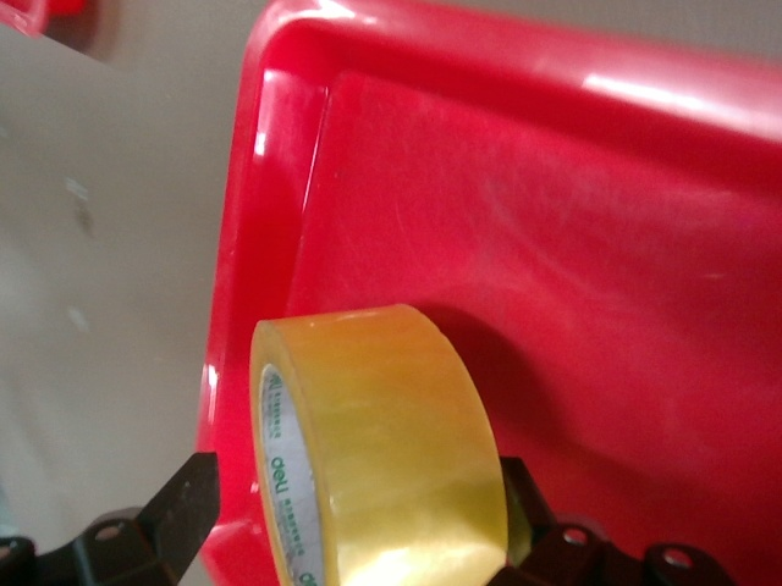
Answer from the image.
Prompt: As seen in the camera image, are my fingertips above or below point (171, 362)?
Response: The fingertips appear below point (171, 362) in the camera image.

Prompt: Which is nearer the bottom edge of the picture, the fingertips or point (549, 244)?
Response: The fingertips are nearer the bottom of the picture than point (549, 244).

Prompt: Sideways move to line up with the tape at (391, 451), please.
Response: My estimate is 0.010 m to the right.

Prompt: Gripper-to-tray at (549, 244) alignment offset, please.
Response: You'd go 0.061 m to the right and 0.077 m up.

